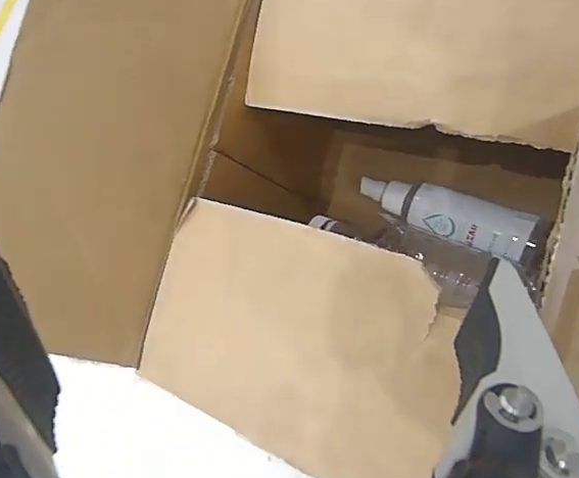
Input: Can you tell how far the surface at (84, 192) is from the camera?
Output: 27.8 cm
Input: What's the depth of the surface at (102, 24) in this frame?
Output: 27.2 cm
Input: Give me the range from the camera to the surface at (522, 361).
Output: 9.6 cm
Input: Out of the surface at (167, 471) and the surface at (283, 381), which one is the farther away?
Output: The surface at (167, 471)
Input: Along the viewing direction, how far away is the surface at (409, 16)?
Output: 27.8 cm
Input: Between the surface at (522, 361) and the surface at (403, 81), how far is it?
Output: 21.2 cm
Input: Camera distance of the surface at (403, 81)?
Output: 27.6 cm
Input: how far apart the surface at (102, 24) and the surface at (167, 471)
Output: 37.2 cm
